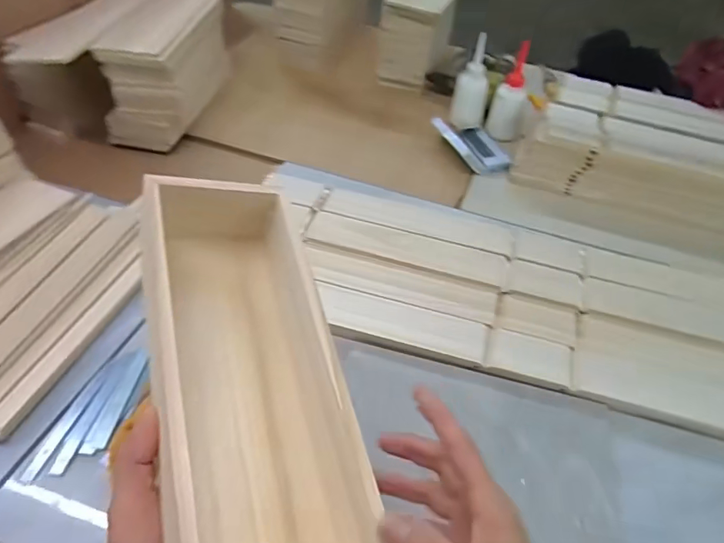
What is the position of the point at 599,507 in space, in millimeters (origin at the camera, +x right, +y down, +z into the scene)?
(234, 232, 454)

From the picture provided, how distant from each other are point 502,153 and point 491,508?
0.71 metres

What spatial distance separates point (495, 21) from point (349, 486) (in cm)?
252.2

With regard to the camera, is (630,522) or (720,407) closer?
(630,522)

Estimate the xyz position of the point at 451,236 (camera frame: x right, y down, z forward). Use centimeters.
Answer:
(12.8, -5.0, 67.0)

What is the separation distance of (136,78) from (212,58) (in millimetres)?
180

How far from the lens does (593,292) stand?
59.6cm

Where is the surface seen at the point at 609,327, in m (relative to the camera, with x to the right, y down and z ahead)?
(0.305, 0.068, 0.567)

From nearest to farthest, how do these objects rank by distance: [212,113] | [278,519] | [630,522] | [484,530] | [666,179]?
[484,530]
[278,519]
[630,522]
[666,179]
[212,113]

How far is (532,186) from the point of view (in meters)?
0.78

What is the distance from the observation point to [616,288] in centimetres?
59.3

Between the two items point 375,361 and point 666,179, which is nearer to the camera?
point 375,361

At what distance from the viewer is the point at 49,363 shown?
526 mm

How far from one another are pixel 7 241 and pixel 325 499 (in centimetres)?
50.7

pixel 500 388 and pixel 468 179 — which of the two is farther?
pixel 468 179

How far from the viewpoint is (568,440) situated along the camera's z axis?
0.49 metres

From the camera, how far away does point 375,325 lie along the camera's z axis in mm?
584

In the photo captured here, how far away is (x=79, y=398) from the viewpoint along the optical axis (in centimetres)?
52.1

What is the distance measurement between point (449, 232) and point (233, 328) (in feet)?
1.31

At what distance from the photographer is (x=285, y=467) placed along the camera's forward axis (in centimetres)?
31.1

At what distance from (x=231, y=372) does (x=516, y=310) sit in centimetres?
38.4

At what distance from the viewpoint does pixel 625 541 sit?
1.423ft

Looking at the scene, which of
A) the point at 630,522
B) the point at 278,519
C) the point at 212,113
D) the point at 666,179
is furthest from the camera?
the point at 212,113
